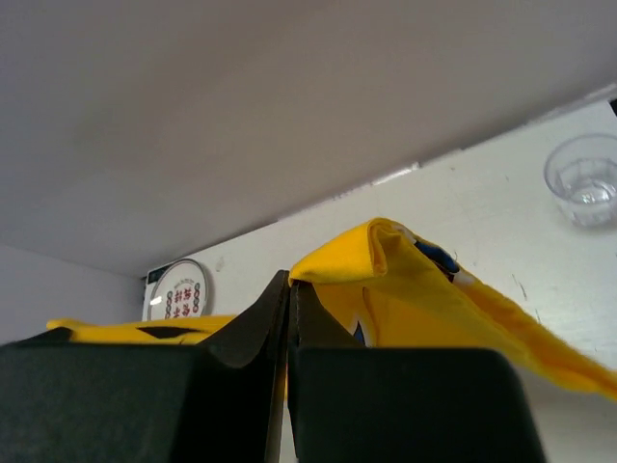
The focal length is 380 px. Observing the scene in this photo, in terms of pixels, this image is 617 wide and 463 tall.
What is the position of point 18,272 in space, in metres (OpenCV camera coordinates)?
(-0.613, 0.074, 0.788)

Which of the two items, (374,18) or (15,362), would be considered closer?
(15,362)

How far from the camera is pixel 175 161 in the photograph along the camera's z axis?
59.5 cm

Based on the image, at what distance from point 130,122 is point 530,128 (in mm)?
565

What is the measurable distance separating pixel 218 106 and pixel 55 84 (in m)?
0.193

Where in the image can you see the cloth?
(415, 280)

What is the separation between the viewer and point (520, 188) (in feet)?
1.705

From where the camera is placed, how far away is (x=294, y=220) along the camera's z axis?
742 mm

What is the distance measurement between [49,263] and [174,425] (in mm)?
999

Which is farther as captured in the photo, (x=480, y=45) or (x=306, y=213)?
(x=306, y=213)

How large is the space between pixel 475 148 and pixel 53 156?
2.113ft

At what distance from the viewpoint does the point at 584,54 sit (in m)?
0.469

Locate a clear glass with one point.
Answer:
(586, 178)

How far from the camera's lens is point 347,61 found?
17.86 inches

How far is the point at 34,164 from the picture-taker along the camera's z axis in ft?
1.889

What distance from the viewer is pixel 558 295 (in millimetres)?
454

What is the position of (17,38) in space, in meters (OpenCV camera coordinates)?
(-0.310, -0.212, 0.399)

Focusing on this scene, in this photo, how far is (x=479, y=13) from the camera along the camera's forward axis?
411 millimetres

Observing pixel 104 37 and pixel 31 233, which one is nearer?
pixel 104 37
